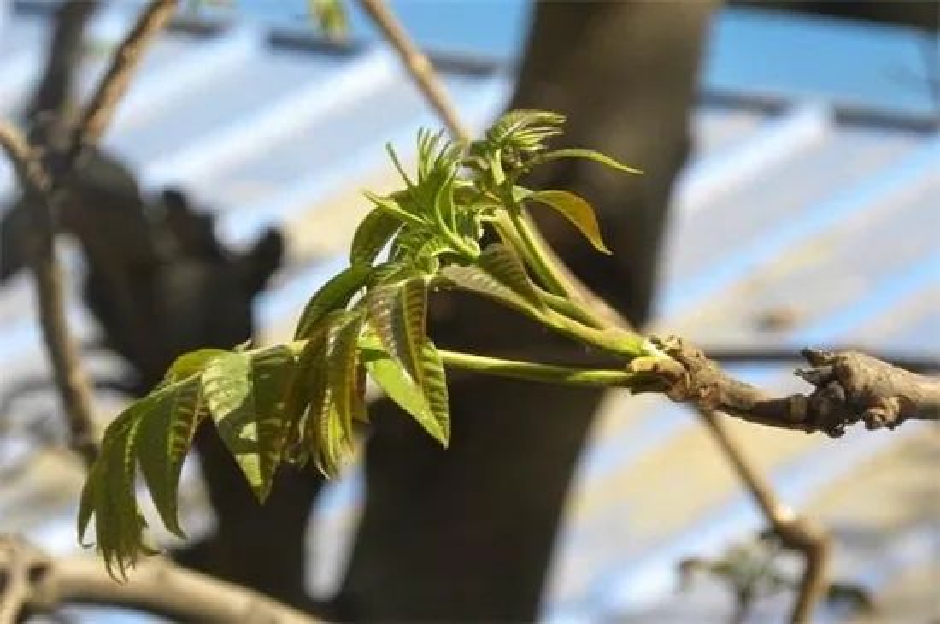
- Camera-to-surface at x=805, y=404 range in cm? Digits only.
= 67.1
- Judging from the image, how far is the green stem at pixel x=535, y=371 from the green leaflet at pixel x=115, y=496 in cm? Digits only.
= 10.6
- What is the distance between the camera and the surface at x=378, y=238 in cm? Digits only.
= 71.2
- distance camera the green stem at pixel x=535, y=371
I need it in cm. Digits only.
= 67.7
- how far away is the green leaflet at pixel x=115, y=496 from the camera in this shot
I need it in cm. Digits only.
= 70.7
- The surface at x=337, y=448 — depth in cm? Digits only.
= 69.5
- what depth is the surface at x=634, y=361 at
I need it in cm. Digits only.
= 67.7
